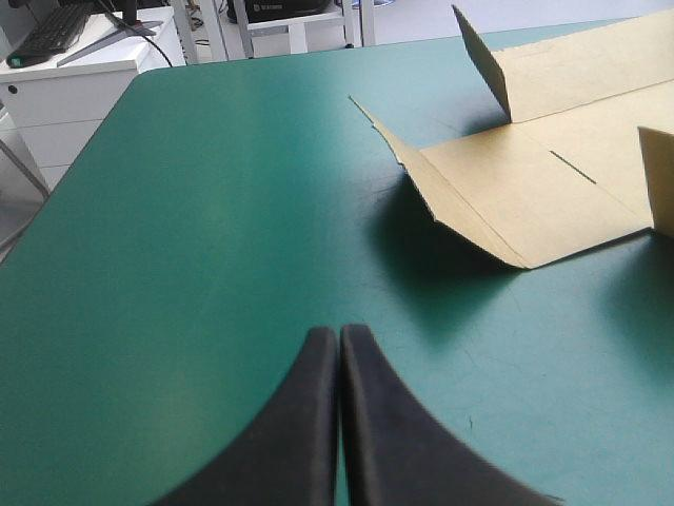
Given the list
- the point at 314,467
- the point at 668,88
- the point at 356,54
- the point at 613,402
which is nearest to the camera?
the point at 314,467

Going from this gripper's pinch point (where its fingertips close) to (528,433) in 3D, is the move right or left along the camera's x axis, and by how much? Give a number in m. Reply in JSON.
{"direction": "right", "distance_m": 0.102}

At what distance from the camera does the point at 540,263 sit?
375mm

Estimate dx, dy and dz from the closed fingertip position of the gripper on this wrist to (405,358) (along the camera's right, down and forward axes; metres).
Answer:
(0.044, 0.050, 0.204)

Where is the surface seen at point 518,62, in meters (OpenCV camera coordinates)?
(0.204, -0.180, 0.575)

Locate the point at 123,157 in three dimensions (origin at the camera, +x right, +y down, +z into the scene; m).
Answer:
(-0.227, -0.075, 0.568)

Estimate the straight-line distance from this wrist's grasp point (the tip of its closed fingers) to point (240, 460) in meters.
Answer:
0.053

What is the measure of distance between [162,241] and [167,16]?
150.1 centimetres

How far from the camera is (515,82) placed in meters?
0.560

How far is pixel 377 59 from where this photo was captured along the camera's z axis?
27.56 inches

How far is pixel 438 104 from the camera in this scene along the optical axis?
583 millimetres

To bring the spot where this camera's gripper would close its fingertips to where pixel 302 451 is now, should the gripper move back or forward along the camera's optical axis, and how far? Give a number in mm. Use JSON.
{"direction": "back", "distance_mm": 50}

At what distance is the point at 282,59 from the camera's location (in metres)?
0.738

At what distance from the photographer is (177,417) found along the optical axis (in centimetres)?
31.1

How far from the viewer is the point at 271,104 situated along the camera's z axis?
0.631 m

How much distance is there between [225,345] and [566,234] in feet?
0.860

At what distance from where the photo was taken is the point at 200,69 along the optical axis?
0.745m

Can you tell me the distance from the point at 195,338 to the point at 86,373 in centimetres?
7.1

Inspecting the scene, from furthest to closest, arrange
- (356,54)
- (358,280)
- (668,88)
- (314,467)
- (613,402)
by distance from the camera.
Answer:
(356,54) → (668,88) → (358,280) → (613,402) → (314,467)

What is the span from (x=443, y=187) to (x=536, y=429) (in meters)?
0.211

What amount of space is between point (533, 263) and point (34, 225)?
1.424ft

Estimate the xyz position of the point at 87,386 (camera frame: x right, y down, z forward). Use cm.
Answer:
(-15.6, 10.2, 33.6)

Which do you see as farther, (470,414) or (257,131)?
(257,131)

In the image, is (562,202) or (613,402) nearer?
(613,402)

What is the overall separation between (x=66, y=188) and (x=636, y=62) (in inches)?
24.35

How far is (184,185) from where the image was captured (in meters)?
0.511

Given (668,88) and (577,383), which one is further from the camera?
(668,88)
